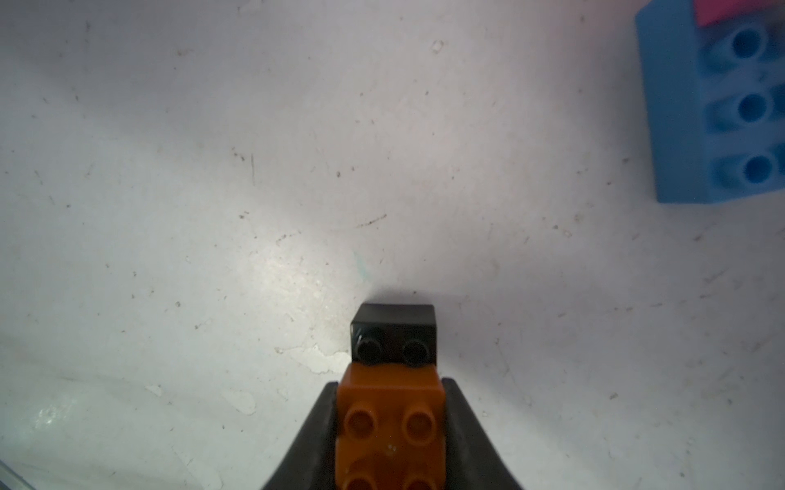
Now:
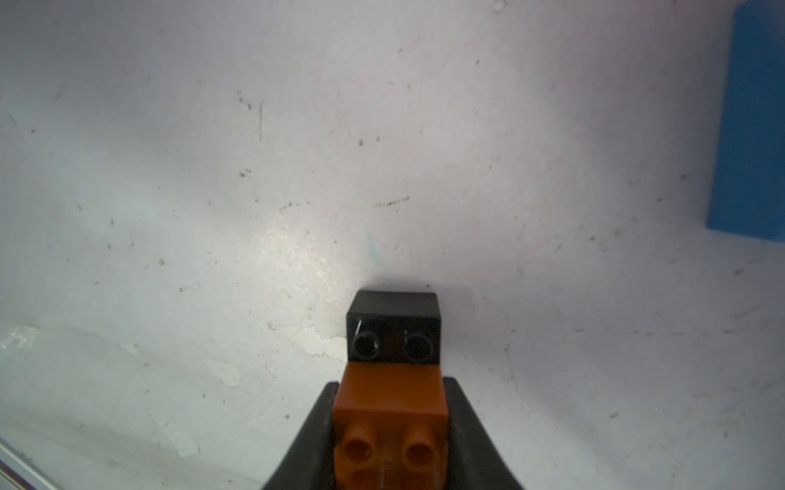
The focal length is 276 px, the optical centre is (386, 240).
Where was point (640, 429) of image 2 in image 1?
[643, 407]
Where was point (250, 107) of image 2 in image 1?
[243, 159]
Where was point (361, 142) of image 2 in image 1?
[338, 174]
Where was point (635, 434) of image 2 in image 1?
[639, 412]
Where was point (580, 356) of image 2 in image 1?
[568, 340]
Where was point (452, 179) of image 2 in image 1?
[421, 193]
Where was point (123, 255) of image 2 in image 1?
[144, 302]
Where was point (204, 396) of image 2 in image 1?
[223, 427]
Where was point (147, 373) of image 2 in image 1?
[170, 411]
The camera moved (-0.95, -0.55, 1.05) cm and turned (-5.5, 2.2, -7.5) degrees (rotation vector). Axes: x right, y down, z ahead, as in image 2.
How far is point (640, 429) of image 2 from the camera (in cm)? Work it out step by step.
In image 1: (643, 407)
Lens distortion: small, but non-square pixels can throw off triangulation
Depth by eye ≈ 10.2 cm
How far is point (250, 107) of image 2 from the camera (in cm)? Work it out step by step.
In image 1: (243, 159)
Lens distortion: small, but non-square pixels can throw off triangulation
Depth by eye ≈ 8.7 cm
